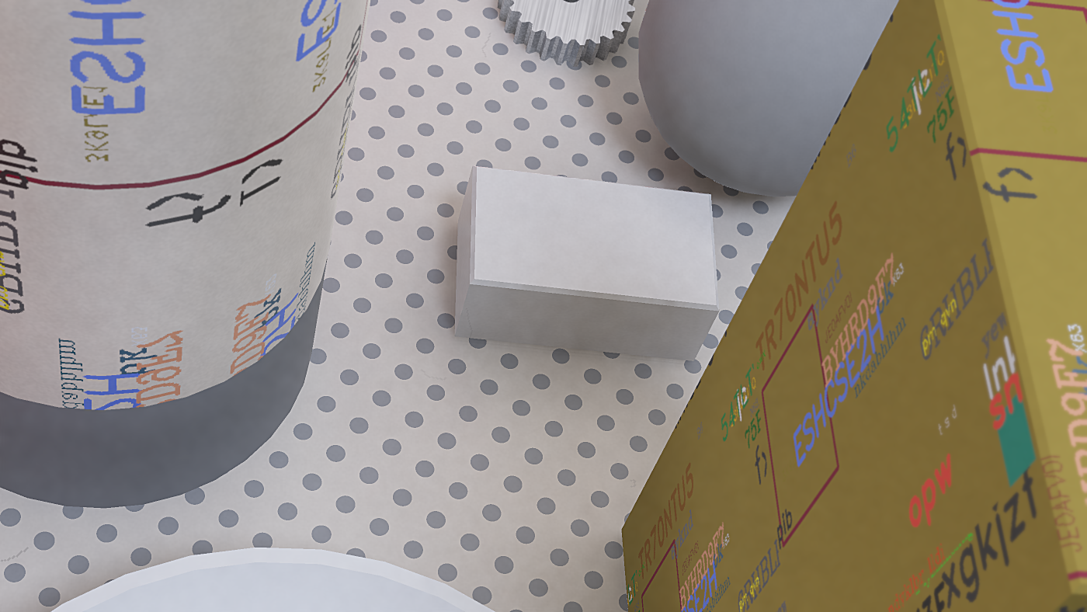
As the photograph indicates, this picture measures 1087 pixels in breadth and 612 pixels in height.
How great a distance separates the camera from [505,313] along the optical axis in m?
0.382

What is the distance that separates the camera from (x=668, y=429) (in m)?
0.388

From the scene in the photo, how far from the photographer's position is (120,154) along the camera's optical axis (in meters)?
0.258

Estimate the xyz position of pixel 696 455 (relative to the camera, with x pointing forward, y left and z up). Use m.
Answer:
(0.319, -0.028, -0.027)

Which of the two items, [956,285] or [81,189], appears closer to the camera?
[956,285]

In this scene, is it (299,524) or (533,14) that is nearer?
(299,524)

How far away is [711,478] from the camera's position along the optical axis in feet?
1.013

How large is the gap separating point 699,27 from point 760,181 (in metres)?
0.039

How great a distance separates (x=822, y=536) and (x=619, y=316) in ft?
0.446

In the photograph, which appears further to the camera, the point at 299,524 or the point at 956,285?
the point at 299,524

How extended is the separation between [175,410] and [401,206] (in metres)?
0.098

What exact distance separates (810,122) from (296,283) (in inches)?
4.99

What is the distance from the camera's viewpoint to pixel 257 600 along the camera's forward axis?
0.326 m

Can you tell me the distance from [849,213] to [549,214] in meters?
0.142

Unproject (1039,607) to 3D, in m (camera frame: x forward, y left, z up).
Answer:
(0.187, -0.053, -0.032)

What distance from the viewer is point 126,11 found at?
23.3cm

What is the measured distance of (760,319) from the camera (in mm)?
287

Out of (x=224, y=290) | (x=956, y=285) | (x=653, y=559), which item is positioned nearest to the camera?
(x=956, y=285)

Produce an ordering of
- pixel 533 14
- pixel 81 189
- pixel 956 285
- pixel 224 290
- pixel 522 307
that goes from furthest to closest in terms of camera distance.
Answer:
pixel 533 14
pixel 522 307
pixel 224 290
pixel 81 189
pixel 956 285

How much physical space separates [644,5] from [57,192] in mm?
227

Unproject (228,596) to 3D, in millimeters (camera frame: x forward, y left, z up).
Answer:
(324, 58, -54)

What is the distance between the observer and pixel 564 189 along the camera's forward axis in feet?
1.280

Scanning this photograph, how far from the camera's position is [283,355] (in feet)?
1.121
